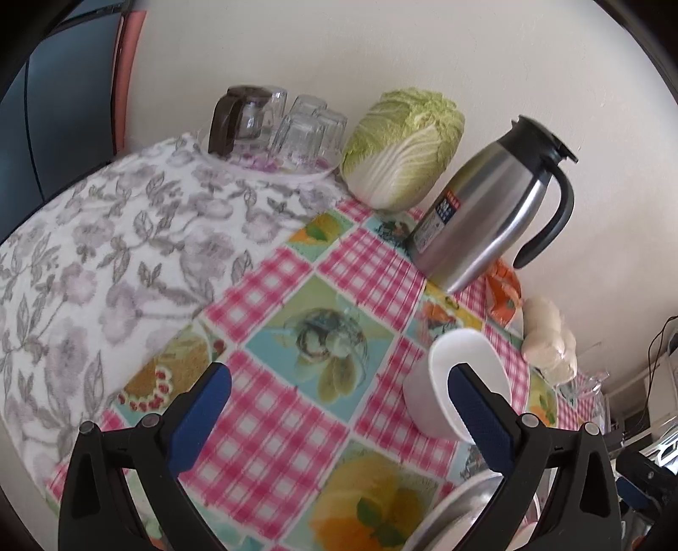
Operator: the camera and the spot at pixel (351, 344) more than 20 centimetres apart?
Robot: yes
Operator: the camera and the spot at pixel (370, 385) more than 10 centimetres apart?
Robot: yes
Operator: the camera and the spot at pixel (295, 136) more than 20 centimetres apart?
Robot: yes
